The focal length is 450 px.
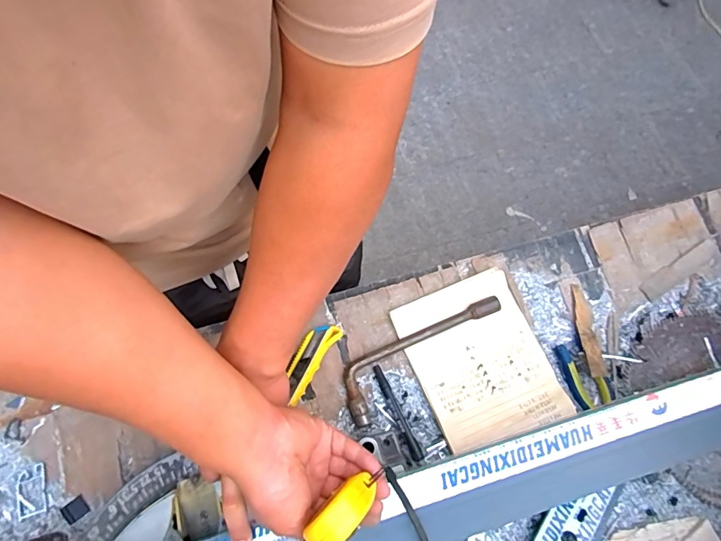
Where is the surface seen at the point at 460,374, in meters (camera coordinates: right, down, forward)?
(0.139, 0.145, 0.626)

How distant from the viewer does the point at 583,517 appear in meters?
0.56

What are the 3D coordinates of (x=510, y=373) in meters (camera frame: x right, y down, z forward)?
(0.207, 0.143, 0.623)

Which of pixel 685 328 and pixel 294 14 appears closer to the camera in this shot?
pixel 294 14

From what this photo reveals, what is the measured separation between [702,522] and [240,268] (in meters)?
0.69

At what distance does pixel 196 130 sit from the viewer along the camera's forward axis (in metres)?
0.26

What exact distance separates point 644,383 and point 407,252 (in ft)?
2.88

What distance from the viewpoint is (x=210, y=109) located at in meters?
0.26

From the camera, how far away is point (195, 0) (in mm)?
203

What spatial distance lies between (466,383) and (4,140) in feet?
1.84

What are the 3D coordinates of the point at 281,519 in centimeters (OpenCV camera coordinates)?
(-6.7, 21.0, 38.0)

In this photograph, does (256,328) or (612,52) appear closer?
(256,328)

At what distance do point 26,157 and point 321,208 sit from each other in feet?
0.54

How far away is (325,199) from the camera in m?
0.31

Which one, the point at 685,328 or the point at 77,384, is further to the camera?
the point at 685,328

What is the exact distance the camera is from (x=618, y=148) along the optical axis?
1.57 metres

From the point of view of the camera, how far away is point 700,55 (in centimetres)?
171.7

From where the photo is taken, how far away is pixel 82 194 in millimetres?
266

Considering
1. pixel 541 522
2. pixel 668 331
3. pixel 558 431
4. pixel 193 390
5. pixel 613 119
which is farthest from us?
pixel 613 119

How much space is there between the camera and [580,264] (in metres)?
0.69

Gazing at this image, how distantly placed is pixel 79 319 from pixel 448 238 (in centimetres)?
128.3

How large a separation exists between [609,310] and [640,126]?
128.0 centimetres

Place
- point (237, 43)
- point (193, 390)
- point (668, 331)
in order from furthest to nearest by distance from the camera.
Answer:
point (668, 331) → point (193, 390) → point (237, 43)
